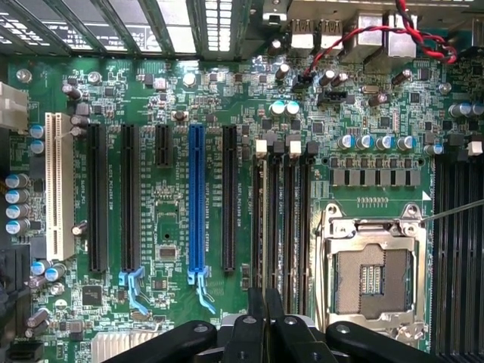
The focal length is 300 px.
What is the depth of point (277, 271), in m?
0.196
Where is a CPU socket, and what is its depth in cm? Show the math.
Pixel: (372, 260)
Edges: (316, 274), (425, 274)
Size in the image = 425 - 316 = 109 px
Real size: about 7.7 cm
Distance = focal length * real size / size in the image = 300 * 7.7 / 109 = 21.2 cm
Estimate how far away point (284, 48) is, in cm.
19.1
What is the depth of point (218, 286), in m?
0.196
